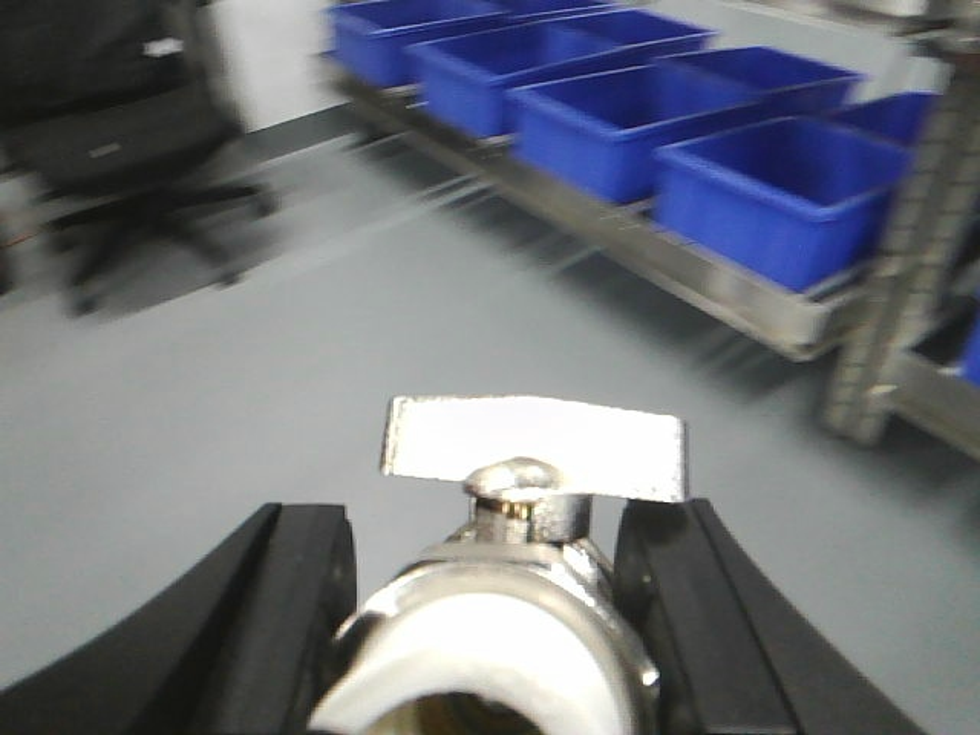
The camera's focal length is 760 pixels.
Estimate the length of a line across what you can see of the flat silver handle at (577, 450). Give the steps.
Real size ≈ 5.2 cm
Edge pixels: (384, 434), (685, 459)
Size in the image = √((685 − 384)² + (459 − 434)²) = 302 px
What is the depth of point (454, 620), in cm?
9.2
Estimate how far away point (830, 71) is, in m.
1.807
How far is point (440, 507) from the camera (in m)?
1.438
